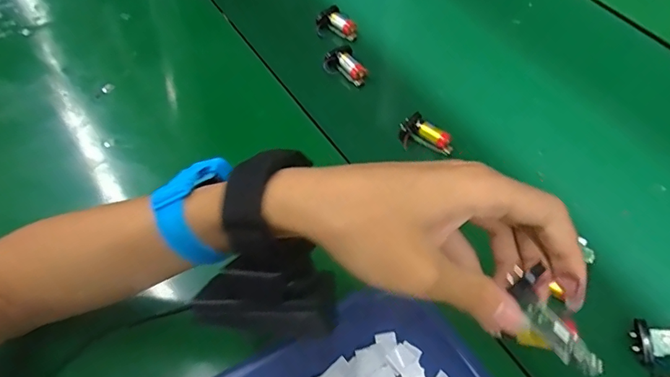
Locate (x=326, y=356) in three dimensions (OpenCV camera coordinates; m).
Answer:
(-0.006, 0.120, 0.342)

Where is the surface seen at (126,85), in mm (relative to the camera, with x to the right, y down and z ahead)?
(-227, -113, 531)

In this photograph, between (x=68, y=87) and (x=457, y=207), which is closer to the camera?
(x=457, y=207)

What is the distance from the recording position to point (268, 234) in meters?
0.229

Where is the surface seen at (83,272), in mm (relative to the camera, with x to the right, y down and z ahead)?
(-151, 50, 293)

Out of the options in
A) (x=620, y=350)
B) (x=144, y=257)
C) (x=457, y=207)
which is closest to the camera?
(x=457, y=207)

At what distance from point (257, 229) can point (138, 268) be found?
0.110 metres

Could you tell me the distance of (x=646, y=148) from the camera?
508 mm

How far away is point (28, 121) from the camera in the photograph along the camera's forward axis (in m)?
0.479

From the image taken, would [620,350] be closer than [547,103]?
Yes

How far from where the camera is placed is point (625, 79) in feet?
1.745

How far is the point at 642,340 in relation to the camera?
0.342 meters

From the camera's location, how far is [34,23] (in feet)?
2.033

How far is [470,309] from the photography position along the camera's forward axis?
0.229m

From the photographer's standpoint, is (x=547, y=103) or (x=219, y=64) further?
(x=219, y=64)

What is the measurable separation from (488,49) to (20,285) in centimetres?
55.5

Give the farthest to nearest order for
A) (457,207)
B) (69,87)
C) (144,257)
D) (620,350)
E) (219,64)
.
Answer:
1. (219,64)
2. (69,87)
3. (620,350)
4. (144,257)
5. (457,207)

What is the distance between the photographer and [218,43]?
2.360 feet

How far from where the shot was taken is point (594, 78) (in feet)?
1.792

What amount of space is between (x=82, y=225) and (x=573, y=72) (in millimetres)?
528

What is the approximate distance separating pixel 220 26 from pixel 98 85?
238 millimetres

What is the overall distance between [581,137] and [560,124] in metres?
0.027

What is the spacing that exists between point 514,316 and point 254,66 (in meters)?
0.628
